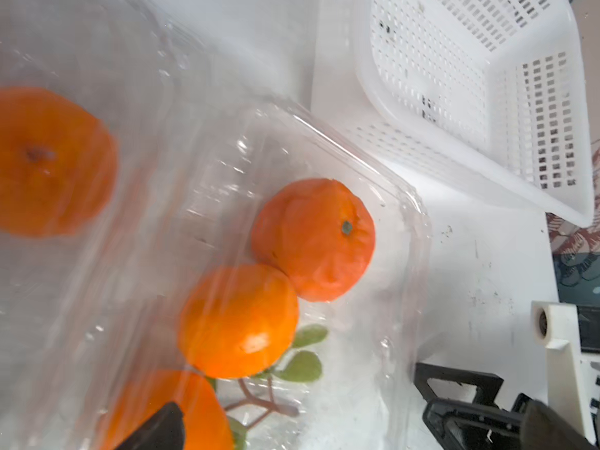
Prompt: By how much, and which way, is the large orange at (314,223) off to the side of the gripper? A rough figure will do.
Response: left by 2 cm

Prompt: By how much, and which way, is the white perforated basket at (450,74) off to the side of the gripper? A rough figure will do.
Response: right by 12 cm

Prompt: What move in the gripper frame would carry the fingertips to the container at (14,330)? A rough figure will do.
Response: left by 15 cm, down by 2 cm, forward by 6 cm

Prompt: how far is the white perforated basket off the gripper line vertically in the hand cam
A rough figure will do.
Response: up by 5 cm

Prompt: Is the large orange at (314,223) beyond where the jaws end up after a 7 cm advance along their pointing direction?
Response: yes

